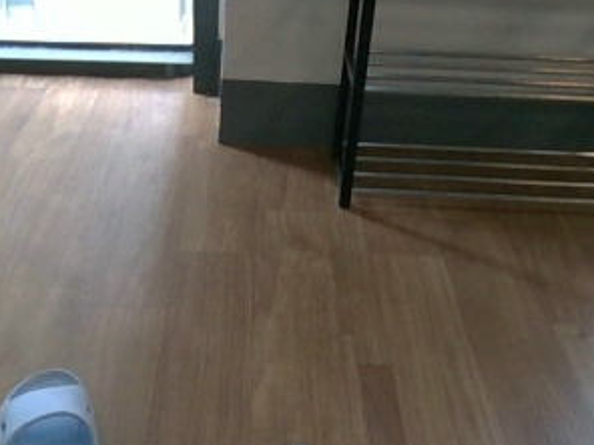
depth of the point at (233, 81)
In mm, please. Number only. 1376
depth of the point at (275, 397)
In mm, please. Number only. 834
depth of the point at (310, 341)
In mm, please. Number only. 929
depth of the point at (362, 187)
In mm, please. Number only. 1338
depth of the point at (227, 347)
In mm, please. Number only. 905
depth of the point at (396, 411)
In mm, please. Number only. 830
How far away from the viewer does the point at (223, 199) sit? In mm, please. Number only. 1260
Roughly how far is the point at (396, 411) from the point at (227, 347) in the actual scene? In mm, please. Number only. 204
